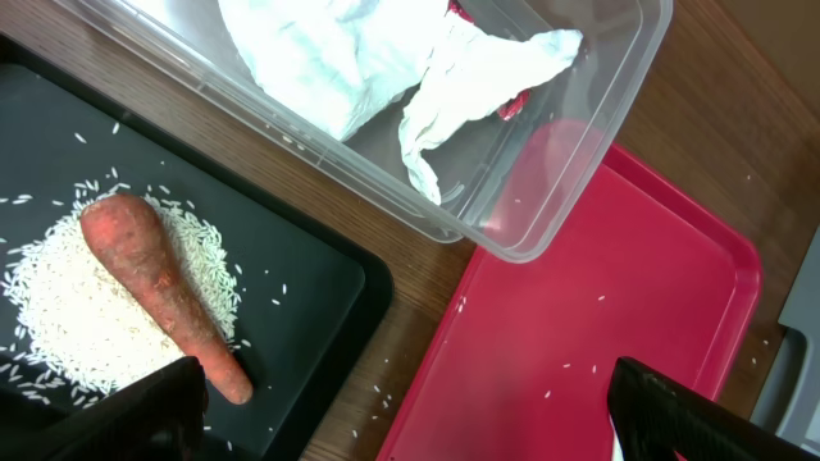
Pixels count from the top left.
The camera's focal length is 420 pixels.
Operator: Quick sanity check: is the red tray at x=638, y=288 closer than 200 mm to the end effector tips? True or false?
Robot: False
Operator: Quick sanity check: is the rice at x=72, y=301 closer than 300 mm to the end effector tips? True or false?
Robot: True
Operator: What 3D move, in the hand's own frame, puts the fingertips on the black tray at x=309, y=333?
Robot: Left 70 mm, then down 118 mm, then forward 157 mm
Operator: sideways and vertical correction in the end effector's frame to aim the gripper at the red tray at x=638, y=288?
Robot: Right 205 mm, then down 138 mm
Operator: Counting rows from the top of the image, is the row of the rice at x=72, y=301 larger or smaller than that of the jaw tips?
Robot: Smaller
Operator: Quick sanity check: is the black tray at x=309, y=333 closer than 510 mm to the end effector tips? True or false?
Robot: True
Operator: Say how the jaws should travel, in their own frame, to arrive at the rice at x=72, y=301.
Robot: Left 198 mm, then down 71 mm, then forward 128 mm
